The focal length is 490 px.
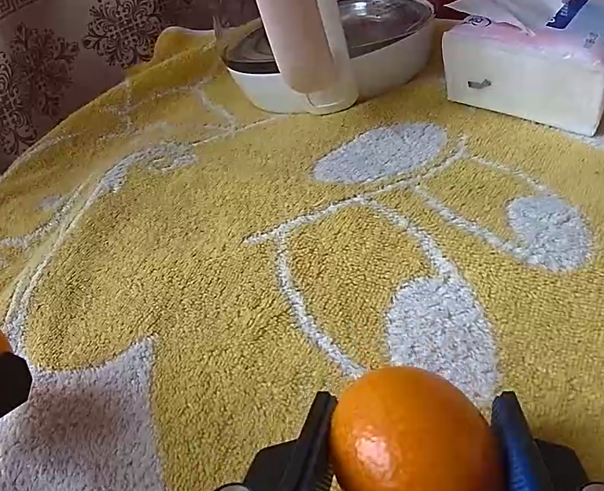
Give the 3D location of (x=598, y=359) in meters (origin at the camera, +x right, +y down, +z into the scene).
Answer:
(0.093, 0.036, 0.130)

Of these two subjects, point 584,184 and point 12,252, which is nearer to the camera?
point 584,184

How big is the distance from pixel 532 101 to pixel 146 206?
217 mm

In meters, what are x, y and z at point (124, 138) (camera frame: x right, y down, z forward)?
(-0.139, -0.082, 0.351)

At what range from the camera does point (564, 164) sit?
204 mm

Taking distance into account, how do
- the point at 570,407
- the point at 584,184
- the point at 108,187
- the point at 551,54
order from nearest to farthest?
the point at 570,407 → the point at 584,184 → the point at 551,54 → the point at 108,187

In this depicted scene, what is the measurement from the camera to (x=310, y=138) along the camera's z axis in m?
0.275

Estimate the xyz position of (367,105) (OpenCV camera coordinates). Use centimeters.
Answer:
(3.8, -8.6, 28.8)

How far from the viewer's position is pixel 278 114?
31.2 centimetres

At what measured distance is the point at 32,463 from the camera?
6.33 inches

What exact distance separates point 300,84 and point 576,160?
0.477 ft

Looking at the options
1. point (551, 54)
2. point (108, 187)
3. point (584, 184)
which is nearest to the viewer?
point (584, 184)

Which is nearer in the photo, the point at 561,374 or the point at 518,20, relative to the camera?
the point at 561,374

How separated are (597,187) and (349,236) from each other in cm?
11.2

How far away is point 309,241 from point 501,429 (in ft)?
0.401

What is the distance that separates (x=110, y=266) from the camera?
0.231 meters

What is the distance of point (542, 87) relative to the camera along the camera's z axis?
222 millimetres

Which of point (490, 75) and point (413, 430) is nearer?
point (413, 430)

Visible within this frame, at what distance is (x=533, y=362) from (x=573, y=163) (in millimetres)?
117

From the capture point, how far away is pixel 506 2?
24.5 cm

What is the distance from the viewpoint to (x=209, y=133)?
1.020ft

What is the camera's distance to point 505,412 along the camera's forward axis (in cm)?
9.8

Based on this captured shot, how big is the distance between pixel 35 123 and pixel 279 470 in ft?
1.982
